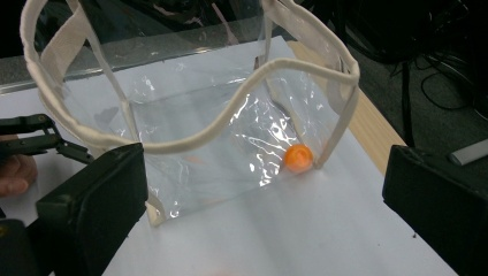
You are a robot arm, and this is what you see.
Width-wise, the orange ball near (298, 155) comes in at 3.9 centimetres.
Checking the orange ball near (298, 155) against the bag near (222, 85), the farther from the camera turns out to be the bag.
